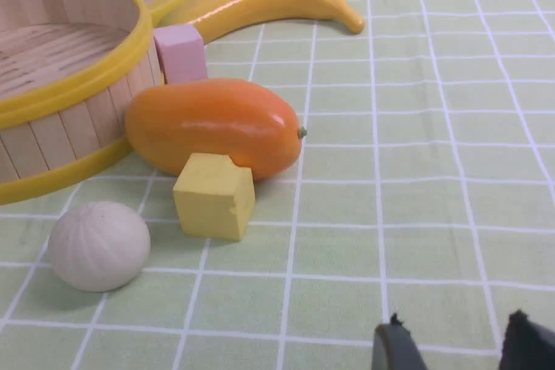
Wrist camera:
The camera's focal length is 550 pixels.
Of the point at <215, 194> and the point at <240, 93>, the point at <215, 194> is lower.
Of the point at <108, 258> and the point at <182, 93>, the point at <108, 258> is lower.
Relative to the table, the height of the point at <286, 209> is 0 mm.
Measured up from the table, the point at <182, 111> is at 49 mm.
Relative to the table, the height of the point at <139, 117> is 40 mm.
